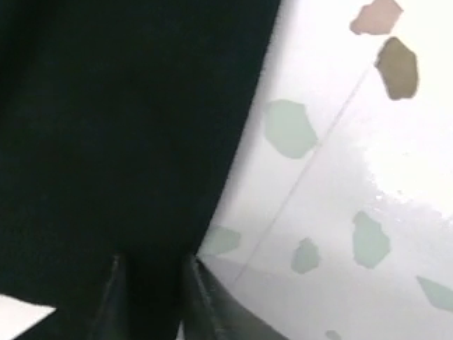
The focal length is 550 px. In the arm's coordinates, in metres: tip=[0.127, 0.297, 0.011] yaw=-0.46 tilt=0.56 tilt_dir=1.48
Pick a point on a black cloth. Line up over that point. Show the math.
Black cloth: pixel (28, 62)
Going straight down, the gripper lands at: (155, 268)
Gap right in the picture ≈ -0.031 m
Gap up in the picture ≈ 0.054 m
Picture right, in the arm's axes = (cos(yaw), sin(yaw)) = (cos(-0.46), sin(-0.46)) = (0.896, -0.444)
Picture up, in the arm's axes = (-sin(yaw), cos(yaw)) = (0.444, 0.896)
Move = gap right * picture right + gap up * picture up = -0.031 * (0.896, -0.444) + 0.054 * (0.444, 0.896) = (-0.004, 0.062) m
New position = tip + move = (0.127, 0.297) + (-0.004, 0.062) = (0.123, 0.359) m
Distance to move = sqrt((-0.004)^2 + 0.062^2) = 0.062 m
Lined up before moving (within 0.02 m)? 0.062 >= 0.02, so no
